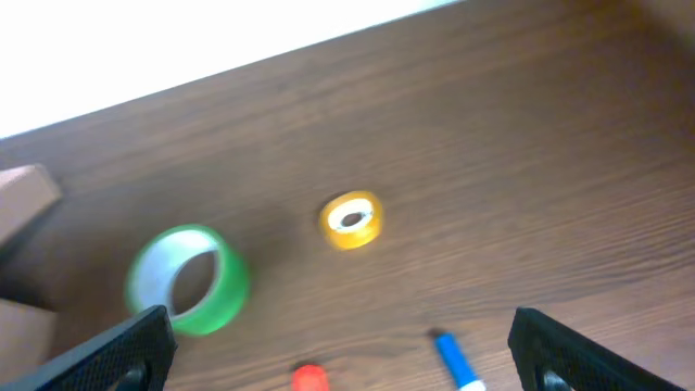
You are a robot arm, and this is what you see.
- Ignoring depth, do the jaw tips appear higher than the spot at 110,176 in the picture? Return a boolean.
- False.
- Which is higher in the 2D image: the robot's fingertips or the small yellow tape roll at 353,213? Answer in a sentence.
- The small yellow tape roll at 353,213 is higher in the 2D image.
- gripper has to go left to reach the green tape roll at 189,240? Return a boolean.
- true
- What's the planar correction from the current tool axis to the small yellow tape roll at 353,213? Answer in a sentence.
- The in-plane displacement from the gripper axis to the small yellow tape roll at 353,213 amounts to 0.8 cm to the right and 9.6 cm down.
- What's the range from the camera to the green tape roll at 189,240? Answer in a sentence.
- Seen from the camera, the green tape roll at 189,240 lies at a depth of 33.8 cm.
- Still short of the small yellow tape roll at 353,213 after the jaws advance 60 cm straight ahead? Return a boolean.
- false
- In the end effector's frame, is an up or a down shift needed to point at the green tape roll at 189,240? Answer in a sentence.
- For pointing at the green tape roll at 189,240, the required vertical shift in the gripper frame is down.
